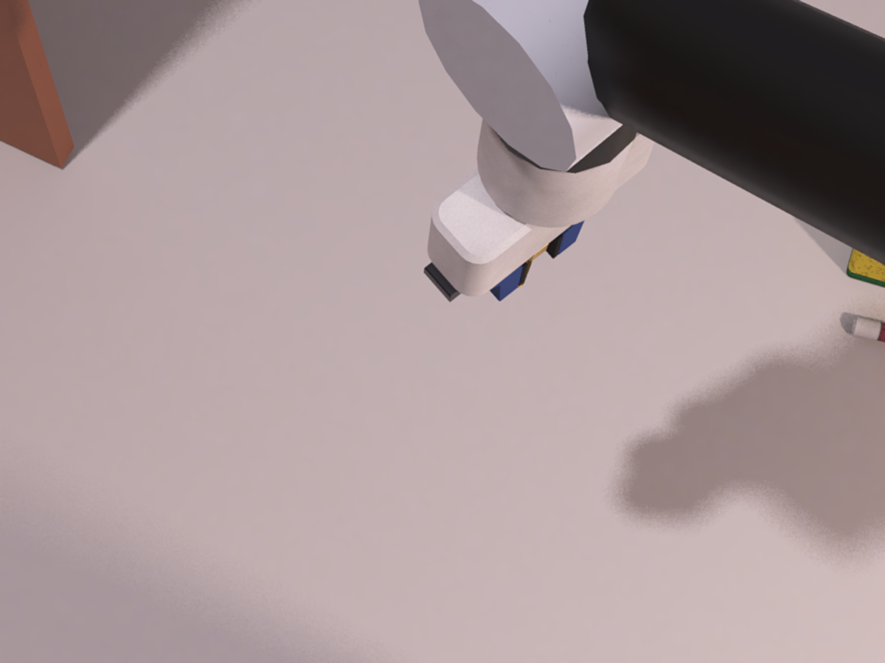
i need the depth for the surface at (560, 147)
I need it in centimeters.
68.3 centimeters.
Measure how far the surface at (533, 183) and the surface at (144, 448) are from each other. I need it in centimeters.
46.9 centimeters.
From this vantage point, how far off is the surface at (527, 68)? I need it in centimeters.
66.1 centimeters.
Between the surface at (533, 183) and the surface at (881, 236), what's closest to the camera?
The surface at (881, 236).
Say the depth of the surface at (144, 448). I need it in centimeters.
119.1 centimeters.
What's nearer the camera in this picture, the surface at (375, 128) or the surface at (633, 121)?
The surface at (633, 121).
